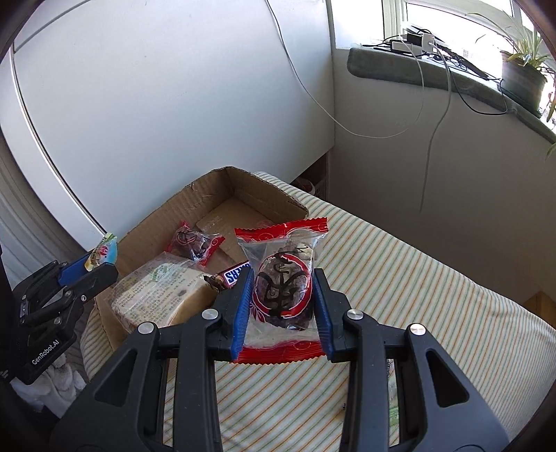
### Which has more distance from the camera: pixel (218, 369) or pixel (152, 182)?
pixel (152, 182)

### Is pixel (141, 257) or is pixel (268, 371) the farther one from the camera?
pixel (141, 257)

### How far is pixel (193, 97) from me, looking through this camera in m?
0.260 meters

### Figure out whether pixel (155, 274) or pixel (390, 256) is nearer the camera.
pixel (155, 274)

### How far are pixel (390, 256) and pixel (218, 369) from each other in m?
0.237 meters

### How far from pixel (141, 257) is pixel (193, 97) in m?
0.246 meters

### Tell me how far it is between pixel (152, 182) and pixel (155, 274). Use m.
0.150 meters

